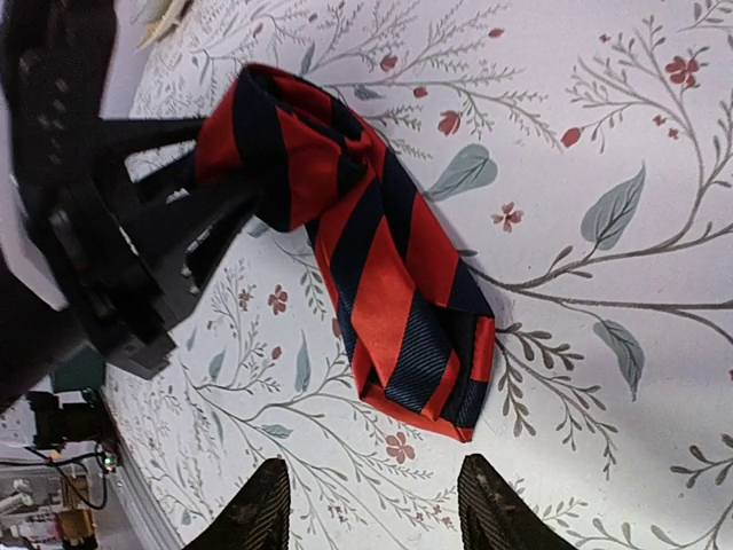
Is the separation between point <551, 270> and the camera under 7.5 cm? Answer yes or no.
No
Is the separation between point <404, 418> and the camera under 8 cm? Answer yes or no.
No
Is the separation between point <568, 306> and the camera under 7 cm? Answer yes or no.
No
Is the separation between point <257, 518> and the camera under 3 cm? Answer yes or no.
No
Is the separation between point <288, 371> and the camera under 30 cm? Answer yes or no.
Yes
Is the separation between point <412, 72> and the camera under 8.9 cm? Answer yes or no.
No
